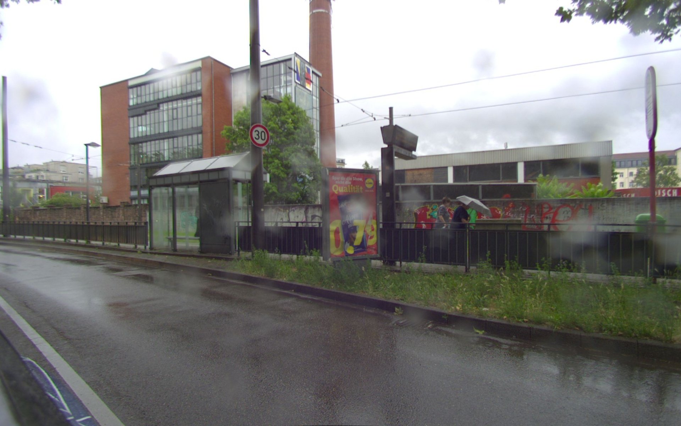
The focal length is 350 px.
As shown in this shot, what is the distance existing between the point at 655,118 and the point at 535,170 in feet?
67.0

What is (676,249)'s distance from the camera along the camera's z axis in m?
5.63

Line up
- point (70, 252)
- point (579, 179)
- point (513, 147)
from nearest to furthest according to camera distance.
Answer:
point (70, 252), point (579, 179), point (513, 147)

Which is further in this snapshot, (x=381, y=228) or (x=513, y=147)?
(x=513, y=147)

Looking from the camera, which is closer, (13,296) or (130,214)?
(13,296)

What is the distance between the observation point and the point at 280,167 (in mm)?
31976

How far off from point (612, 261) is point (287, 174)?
28.5m

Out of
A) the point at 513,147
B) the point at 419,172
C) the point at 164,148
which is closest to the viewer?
the point at 513,147

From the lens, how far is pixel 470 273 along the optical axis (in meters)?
7.03

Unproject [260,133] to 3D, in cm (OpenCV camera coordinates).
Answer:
(-195, -198, 926)

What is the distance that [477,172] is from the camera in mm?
22338

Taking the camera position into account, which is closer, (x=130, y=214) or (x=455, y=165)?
(x=455, y=165)

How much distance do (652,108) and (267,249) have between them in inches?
337

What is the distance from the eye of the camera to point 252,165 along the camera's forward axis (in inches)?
445

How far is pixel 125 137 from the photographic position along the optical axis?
44022 mm

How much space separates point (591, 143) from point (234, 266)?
67.5 feet

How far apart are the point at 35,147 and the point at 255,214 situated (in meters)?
15.8

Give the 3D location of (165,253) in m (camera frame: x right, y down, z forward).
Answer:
(-5.72, 1.38, 11.95)

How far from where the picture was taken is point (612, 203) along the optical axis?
15.1 metres

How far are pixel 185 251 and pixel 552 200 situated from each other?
15.1 metres

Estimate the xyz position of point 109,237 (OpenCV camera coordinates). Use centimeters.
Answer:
(-932, 104, 1458)

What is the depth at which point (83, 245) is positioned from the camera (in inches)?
635

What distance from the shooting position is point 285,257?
8708mm
